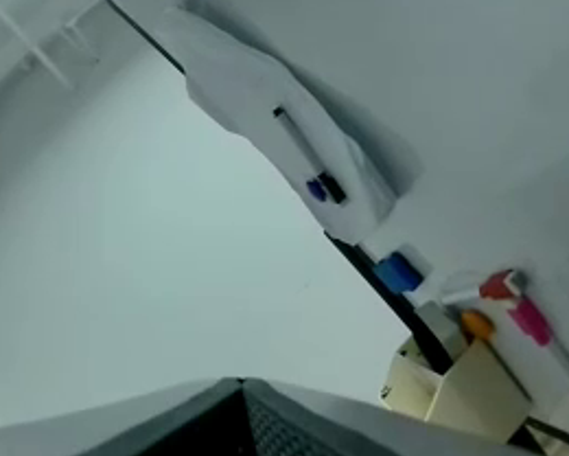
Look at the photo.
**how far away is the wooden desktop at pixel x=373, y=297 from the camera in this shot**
I don't see any wooden desktop in this image.

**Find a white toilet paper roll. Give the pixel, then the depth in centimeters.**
This photo doesn't show any white toilet paper roll.

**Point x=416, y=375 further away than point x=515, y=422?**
yes

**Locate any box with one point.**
x=465, y=391

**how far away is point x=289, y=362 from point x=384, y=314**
50.3 cm

